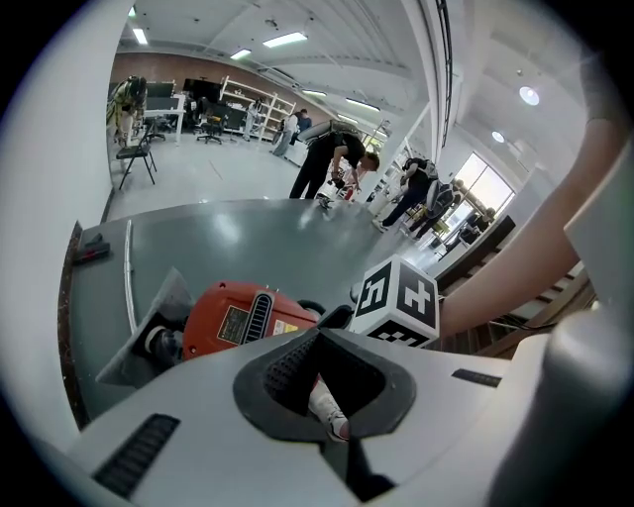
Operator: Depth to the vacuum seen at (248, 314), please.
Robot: 0.24 m.
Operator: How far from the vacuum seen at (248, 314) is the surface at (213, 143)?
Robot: ~4.82 m
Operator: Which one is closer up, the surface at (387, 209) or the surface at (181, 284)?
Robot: Closer: the surface at (181, 284)
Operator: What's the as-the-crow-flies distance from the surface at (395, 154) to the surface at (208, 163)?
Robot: About 3.37 m apart.
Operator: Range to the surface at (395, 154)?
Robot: Roughly 2.28 m from the viewpoint.
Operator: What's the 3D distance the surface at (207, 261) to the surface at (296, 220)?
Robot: About 0.86 m, straight-line.
